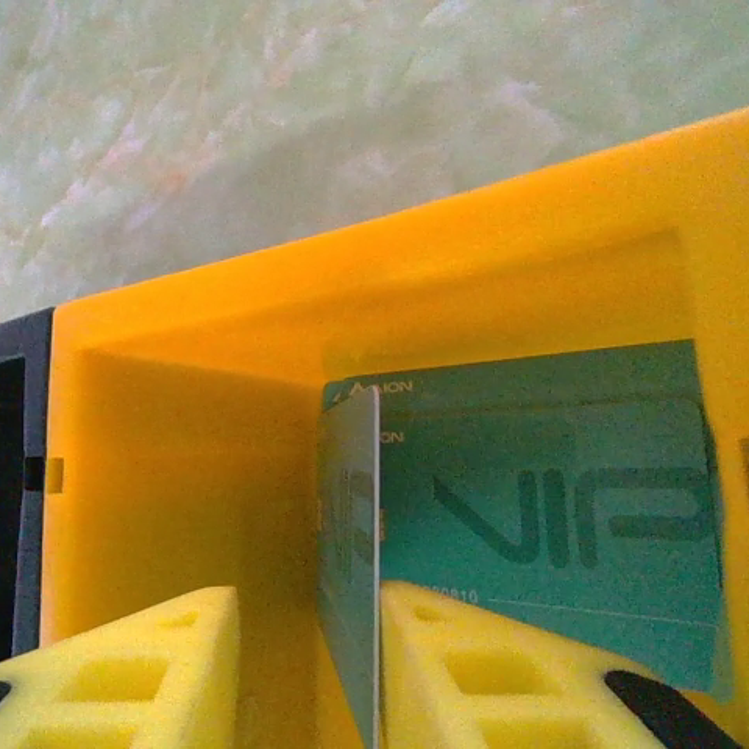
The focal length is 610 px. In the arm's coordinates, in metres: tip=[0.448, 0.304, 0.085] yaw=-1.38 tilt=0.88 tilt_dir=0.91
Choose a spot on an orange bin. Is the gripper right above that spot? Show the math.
Orange bin: pixel (183, 453)
Spot straight below the gripper: (468, 569)
Error right in the picture ≈ -0.046 m
Error up in the picture ≈ 0.027 m
Picture right, in the arm's axes = (cos(yaw), sin(yaw)) = (cos(-1.38), sin(-1.38)) = (0.190, -0.982)
Picture up, in the arm's axes = (-sin(yaw), cos(yaw)) = (0.982, 0.190)
Move = error right × picture right + error up × picture up = -0.046 × (0.190, -0.982) + 0.027 × (0.982, 0.190) = (0.018, 0.050) m
New position = tip + move = (0.448, 0.304) + (0.018, 0.050) = (0.466, 0.354) m
Distance to move = √(0.018² + 0.050²) = 0.053 m
Lined up (within 0.02 m)? 0.053 ≥ 0.02, so no
